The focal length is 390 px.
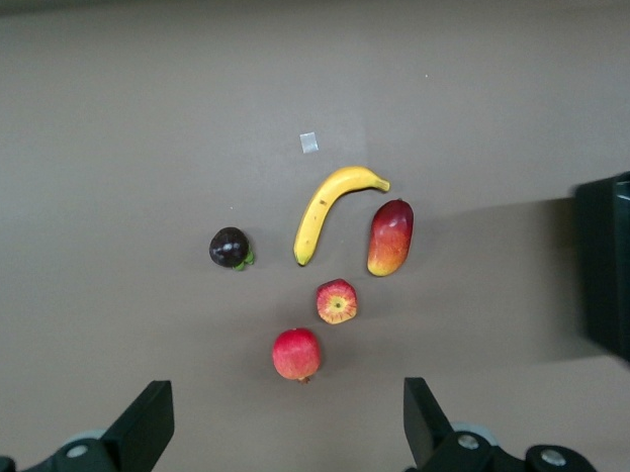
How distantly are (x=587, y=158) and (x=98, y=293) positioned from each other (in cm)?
83.7

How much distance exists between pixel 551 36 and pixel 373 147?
1.089 ft

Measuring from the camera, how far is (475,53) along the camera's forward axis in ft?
2.045

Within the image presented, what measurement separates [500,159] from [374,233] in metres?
0.245

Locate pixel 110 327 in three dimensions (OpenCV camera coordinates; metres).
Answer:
(-0.344, 0.155, 0.655)

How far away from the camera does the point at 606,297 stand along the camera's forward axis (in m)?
0.580

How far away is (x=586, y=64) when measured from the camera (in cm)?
62.5

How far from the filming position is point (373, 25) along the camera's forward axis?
62.0 centimetres

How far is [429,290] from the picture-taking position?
0.651 m

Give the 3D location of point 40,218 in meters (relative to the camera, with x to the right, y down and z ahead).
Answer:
(-0.452, -0.028, 0.641)

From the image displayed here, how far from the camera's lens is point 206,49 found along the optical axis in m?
0.622

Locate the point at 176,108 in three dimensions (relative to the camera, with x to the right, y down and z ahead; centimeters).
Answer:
(-22.2, -20.5, 62.9)

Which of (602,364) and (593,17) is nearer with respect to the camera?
(593,17)

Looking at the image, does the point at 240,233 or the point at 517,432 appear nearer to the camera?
the point at 240,233

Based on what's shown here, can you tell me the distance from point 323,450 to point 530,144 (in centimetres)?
62.1

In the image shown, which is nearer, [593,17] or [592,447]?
[593,17]

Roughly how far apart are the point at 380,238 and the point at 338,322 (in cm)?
14.4

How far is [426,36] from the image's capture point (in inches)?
24.46

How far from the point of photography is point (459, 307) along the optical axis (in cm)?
65.2

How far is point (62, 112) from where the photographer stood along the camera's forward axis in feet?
2.064

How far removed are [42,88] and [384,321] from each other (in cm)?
67.2
